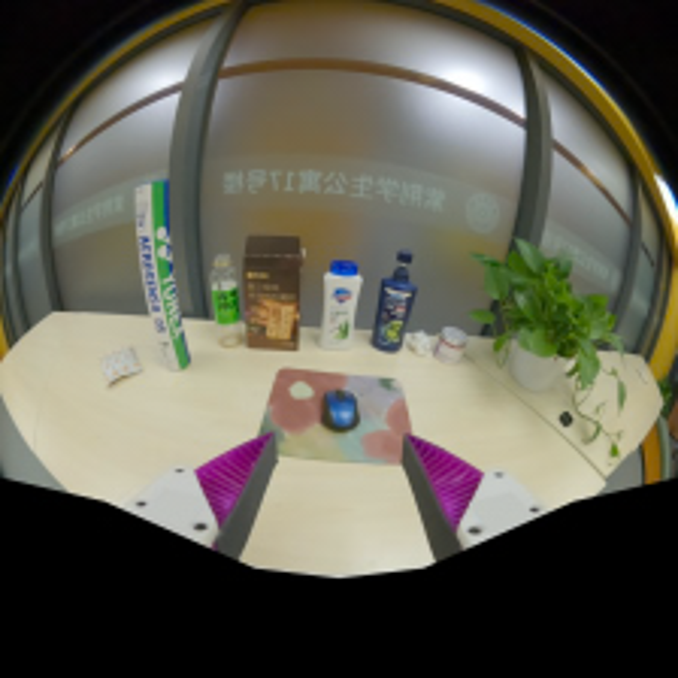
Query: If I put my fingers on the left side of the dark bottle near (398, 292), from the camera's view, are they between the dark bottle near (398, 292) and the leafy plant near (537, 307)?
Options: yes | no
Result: no
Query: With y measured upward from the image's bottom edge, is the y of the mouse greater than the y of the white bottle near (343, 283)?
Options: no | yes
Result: no
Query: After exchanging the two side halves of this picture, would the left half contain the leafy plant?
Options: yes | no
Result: yes
